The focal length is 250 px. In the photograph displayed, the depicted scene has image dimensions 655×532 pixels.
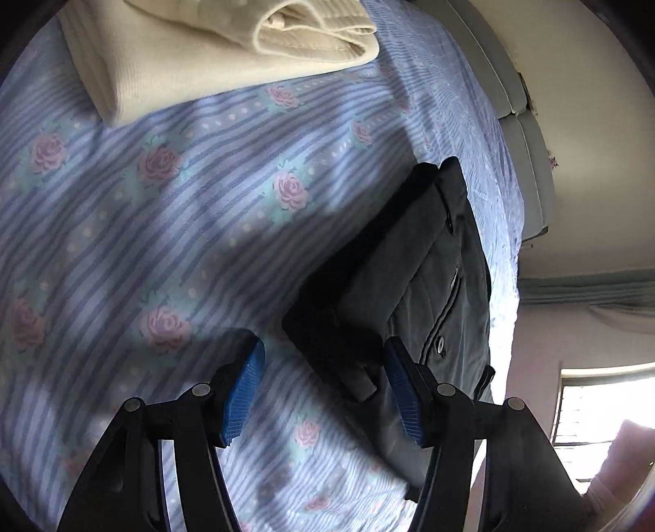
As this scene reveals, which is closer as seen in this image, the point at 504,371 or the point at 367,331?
the point at 367,331

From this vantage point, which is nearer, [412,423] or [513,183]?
[412,423]

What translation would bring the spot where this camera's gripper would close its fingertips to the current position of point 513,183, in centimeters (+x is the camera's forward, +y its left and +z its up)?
(89.9, -104.8, 56.1)

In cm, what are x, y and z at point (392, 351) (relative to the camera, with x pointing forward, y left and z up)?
(10.2, -2.9, -3.2)

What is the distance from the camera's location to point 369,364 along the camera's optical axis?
0.11 metres

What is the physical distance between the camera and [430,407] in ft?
0.22

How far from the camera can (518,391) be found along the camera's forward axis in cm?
130.4

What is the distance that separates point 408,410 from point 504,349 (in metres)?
0.81

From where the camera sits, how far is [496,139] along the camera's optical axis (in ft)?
2.88

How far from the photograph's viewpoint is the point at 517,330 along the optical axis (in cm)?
163.5

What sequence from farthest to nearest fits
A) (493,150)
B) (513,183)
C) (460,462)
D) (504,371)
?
(513,183) → (493,150) → (504,371) → (460,462)

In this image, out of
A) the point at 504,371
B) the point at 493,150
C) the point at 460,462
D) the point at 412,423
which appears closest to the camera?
the point at 460,462

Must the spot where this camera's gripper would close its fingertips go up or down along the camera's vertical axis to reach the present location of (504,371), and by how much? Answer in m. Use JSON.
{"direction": "down", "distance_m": 0.308}

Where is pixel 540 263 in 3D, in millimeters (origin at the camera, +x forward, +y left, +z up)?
(1710, -2025, 135)

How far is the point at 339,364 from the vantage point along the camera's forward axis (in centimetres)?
10.9

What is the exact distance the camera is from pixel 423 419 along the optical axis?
0.06 meters

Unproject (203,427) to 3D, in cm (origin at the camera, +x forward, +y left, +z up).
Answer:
(5.2, 3.2, -3.9)

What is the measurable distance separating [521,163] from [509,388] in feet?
5.19

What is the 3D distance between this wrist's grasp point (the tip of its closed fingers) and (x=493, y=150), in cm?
118.7

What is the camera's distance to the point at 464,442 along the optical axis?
4.6cm

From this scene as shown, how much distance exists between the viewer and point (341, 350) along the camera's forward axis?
0.356 feet

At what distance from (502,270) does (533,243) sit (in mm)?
1858

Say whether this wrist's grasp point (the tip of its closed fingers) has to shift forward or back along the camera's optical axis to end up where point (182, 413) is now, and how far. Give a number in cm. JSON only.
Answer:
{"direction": "back", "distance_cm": 7.5}

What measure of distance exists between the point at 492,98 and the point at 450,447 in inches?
67.68

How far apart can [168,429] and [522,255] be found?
2.61m
